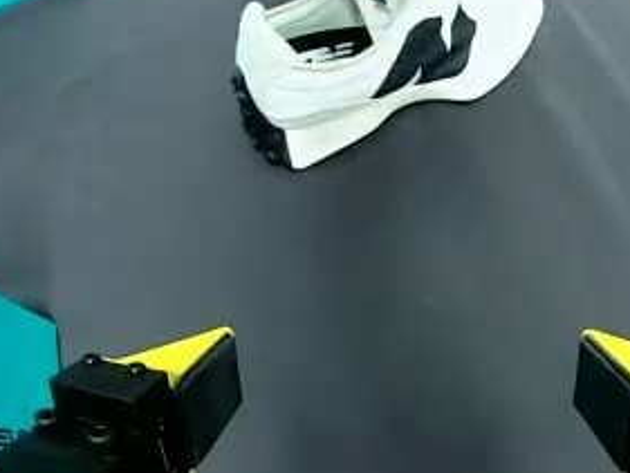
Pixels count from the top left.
Prompt: Give me the direct distance from point (458, 10) to point (110, 297). In m, please.
Response: 0.331

Prompt: quick q: point (498, 433) under 0.6 m from the cam? Yes or no?
Response: yes

Prompt: Estimate the real-world distance between point (480, 101) and point (543, 326). In m, please.
Response: 0.191

Prompt: Quick one: depth of point (458, 10) in m?
Response: 0.310

